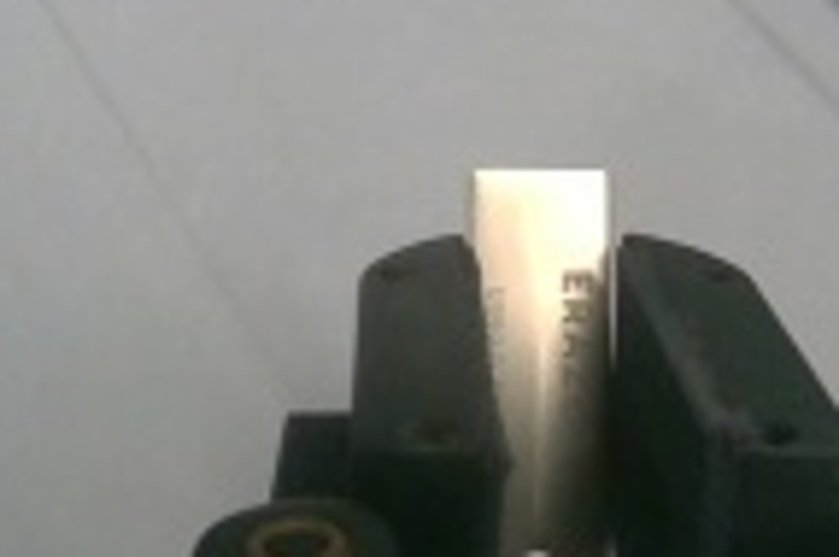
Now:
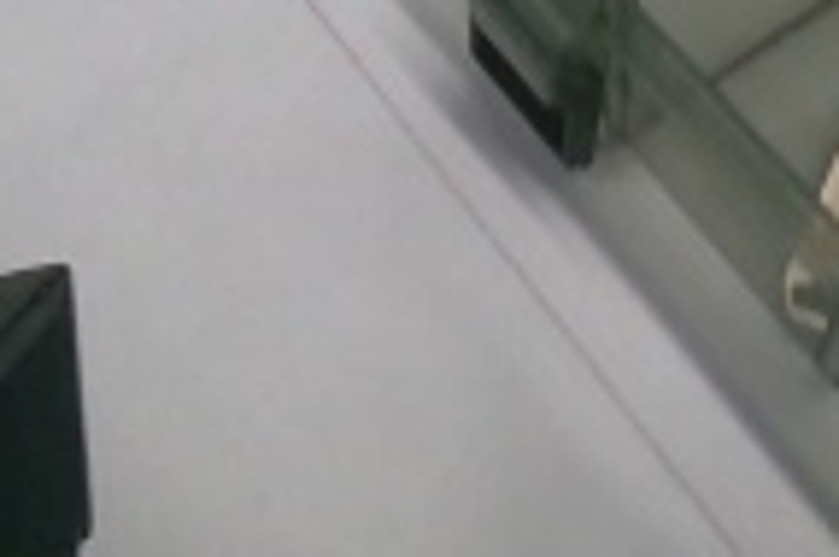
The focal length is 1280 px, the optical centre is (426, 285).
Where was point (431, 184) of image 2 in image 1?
out of view
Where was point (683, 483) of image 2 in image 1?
[791, 57]
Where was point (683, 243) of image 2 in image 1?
out of view
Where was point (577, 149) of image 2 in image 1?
out of view
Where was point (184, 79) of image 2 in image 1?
out of view
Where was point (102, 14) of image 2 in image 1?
out of view
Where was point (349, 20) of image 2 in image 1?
out of view
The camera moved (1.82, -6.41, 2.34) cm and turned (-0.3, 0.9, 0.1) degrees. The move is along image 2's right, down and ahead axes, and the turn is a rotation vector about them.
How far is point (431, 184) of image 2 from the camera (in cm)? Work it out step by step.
In image 1: out of view, so can't triangulate
Estimated depth ≈ 19.9 cm
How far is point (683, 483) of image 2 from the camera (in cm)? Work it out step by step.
In image 1: (791, 57)
Lens distortion: small
Without the rotation = (791, 57) rotated by (0.3, -0.9, -0.1) degrees = (769, 50)
Shift in y = 50 - 483 = -433 px
Pixels from centre = 50 - 285 = -235 px
Depth = (focal length * move down - pixels from centre * move ahead) / shift = (1280 * (-6.41) - (-235) * 2.34) / (-433) = (-8204.8 - (-549.9)) / (-433) = -7654.9 / (-433) = 17.7 cm
